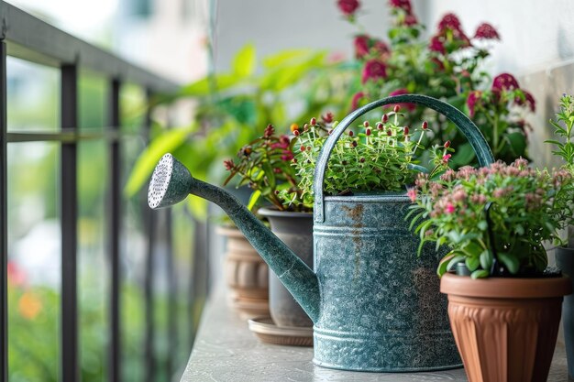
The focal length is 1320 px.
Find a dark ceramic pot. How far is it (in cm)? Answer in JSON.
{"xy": [303, 250], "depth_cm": 169.7}
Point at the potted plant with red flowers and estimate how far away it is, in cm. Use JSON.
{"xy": [295, 180], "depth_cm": 175.1}
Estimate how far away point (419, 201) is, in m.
1.444
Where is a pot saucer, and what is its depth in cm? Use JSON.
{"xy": [280, 332], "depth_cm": 168.8}
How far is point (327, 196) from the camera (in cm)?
152.3
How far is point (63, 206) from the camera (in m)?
2.114
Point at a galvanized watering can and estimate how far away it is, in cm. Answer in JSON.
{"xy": [352, 265], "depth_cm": 150.8}
